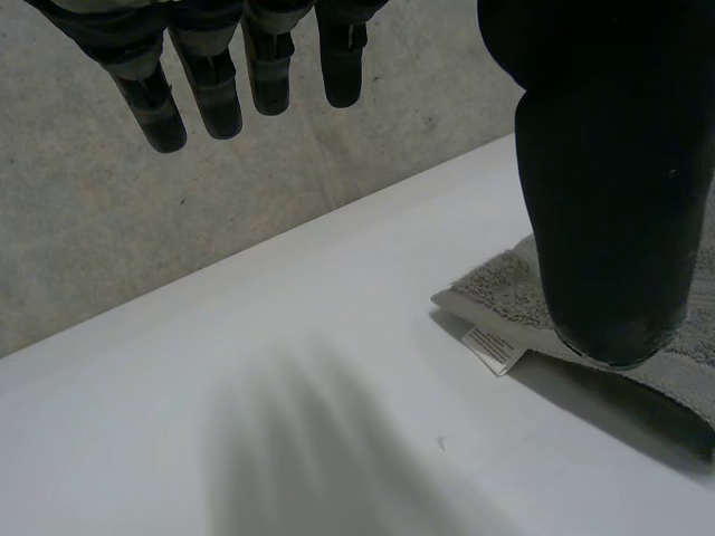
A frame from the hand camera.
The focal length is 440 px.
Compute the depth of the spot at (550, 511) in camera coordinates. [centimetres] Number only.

23.2

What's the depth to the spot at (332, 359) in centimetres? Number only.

39.6

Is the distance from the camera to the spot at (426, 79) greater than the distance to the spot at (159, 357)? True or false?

true

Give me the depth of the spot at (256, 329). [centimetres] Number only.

47.3

